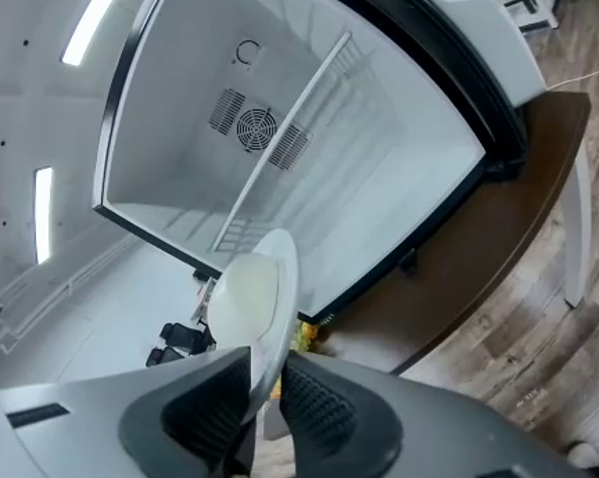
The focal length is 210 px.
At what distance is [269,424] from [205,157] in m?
0.611

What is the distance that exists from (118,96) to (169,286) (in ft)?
15.498

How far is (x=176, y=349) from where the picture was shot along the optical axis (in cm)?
291.0

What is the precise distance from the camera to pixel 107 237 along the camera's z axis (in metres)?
3.564

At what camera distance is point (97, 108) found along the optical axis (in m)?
2.212

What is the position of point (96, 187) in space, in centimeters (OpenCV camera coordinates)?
(-31.9, -8.8, 24.1)

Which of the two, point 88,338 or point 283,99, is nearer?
point 283,99

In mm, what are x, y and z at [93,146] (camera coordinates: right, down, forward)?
(-3552, -1737, 2520)

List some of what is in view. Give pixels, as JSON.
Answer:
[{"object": "plate", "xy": [253, 299]}]

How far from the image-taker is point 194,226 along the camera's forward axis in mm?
353

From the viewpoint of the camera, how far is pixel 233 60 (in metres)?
0.328

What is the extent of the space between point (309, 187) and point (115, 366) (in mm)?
3945

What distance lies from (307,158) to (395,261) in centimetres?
27.5

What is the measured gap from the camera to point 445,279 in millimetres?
258

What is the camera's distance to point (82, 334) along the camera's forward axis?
7.054 ft

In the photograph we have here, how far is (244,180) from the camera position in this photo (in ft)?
1.534

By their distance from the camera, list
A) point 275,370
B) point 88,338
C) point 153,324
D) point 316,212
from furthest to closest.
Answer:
point 153,324 → point 88,338 → point 316,212 → point 275,370

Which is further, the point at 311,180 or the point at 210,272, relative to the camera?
the point at 311,180
